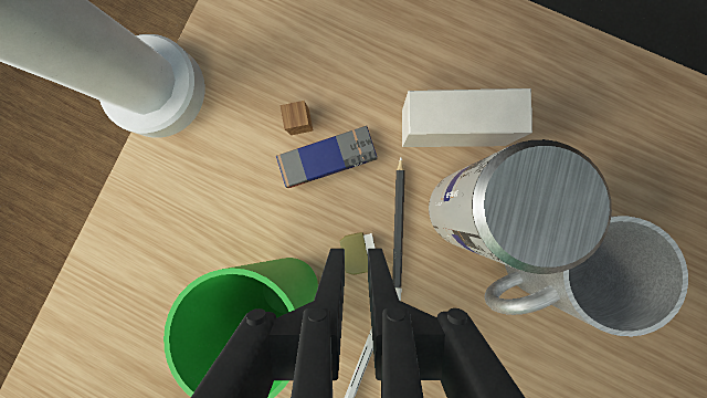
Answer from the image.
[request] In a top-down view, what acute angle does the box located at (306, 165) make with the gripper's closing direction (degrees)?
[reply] 17
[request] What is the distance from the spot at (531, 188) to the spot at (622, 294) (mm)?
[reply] 141
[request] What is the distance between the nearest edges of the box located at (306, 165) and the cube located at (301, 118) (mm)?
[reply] 14
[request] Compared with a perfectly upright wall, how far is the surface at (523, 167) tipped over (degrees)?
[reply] 90
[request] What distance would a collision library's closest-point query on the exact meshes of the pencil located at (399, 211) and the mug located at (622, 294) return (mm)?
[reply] 66
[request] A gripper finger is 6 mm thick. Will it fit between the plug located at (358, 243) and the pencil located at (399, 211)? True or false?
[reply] true
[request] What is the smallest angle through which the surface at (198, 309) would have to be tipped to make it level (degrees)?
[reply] 84
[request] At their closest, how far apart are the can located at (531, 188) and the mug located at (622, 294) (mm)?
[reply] 9
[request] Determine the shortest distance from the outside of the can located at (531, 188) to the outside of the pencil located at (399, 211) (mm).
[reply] 21
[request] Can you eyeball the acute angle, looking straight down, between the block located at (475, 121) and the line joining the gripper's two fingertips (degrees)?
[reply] 0
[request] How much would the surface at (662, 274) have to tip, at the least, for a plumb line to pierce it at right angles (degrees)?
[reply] 90
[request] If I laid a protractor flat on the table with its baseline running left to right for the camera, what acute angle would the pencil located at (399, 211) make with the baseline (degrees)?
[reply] 88
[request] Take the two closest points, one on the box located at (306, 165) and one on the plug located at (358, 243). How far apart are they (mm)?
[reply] 56
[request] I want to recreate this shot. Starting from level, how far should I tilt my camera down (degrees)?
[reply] 86
